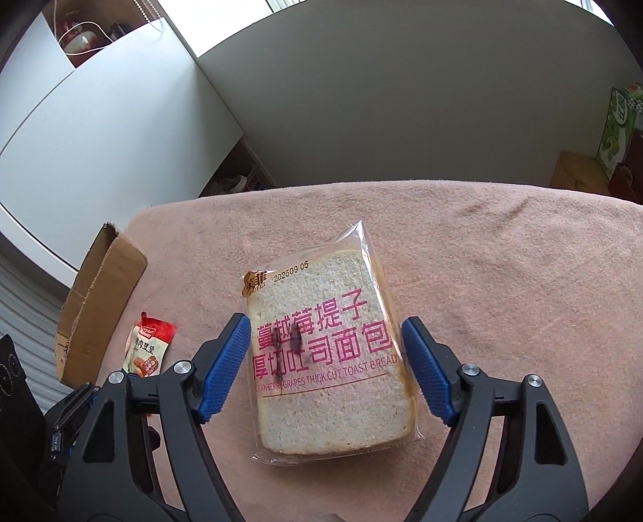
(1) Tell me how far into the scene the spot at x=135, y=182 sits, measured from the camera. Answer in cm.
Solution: 44.0
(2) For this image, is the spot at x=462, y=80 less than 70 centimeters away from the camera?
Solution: yes
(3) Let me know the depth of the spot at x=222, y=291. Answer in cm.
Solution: 20.1
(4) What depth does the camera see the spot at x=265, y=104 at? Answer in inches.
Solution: 23.9
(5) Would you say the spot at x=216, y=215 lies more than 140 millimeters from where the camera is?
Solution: yes
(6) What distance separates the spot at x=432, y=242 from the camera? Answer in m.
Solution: 0.152
